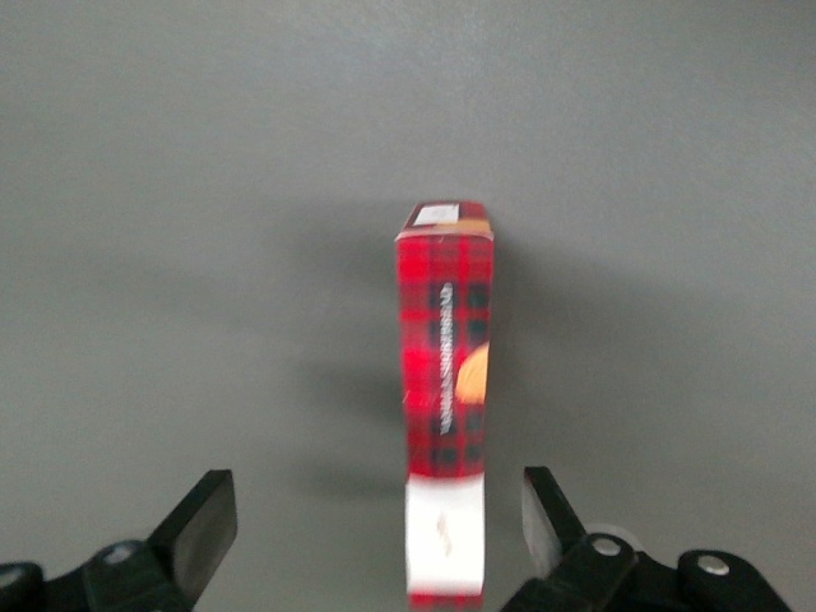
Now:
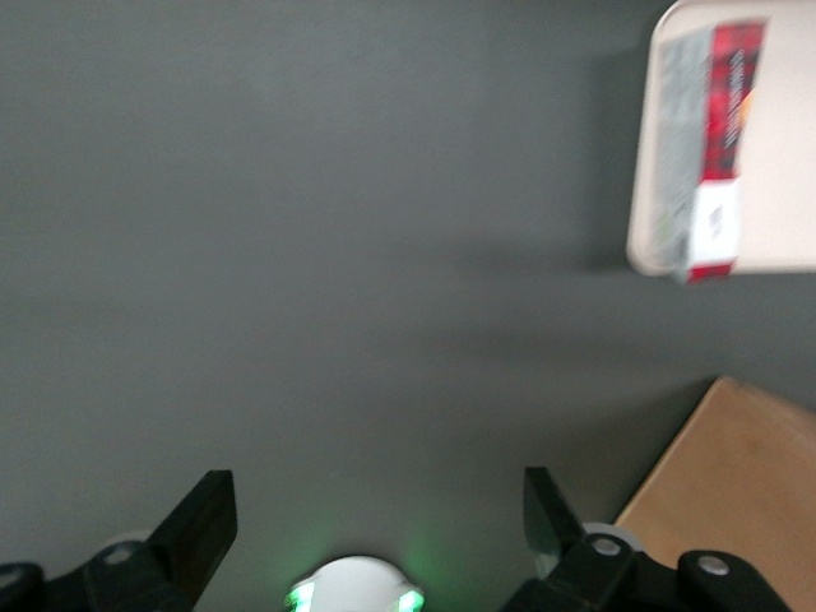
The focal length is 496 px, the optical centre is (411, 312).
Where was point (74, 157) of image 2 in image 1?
[85, 117]
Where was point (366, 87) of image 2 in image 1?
[634, 115]
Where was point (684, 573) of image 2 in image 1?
on the gripper
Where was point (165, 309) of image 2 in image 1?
[180, 390]
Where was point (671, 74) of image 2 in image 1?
out of view
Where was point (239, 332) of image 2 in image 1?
[291, 449]
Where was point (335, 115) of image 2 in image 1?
[565, 150]
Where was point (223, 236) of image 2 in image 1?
[309, 302]
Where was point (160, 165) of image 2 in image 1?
[233, 163]
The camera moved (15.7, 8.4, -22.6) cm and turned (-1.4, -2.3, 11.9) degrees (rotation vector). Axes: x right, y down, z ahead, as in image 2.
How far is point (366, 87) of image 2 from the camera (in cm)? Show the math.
Same point in image 1: (634, 115)
Lens distortion: small
Corrected for the turn = (634, 115) rotated by (1.4, 2.3, -11.9) degrees = (613, 52)
Parallax in x = 613 − 366 = 247 px
Pixels from centre = 613 − 411 = 202 px
Depth = (focal length × move right − pixels from centre × move ahead) / parallax = (496 × 15.7 − 202 × (-22.6)) / 247 = (7787.2 − (-4565.2)) / 247 = 12352.4 / 247 = 50.0 cm
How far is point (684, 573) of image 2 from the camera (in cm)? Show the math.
Same point in image 1: it moves with the camera, so can't triangulate
Estimated depth ≈ 9.4 cm
